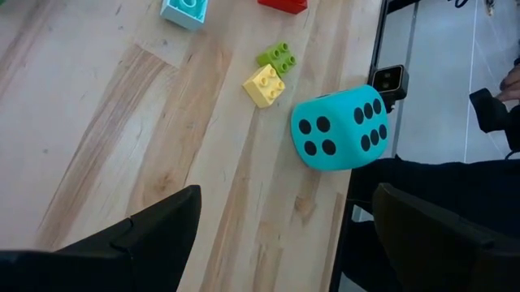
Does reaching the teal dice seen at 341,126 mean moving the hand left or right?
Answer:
Right.
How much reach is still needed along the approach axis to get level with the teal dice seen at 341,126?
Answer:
6.0 inches.
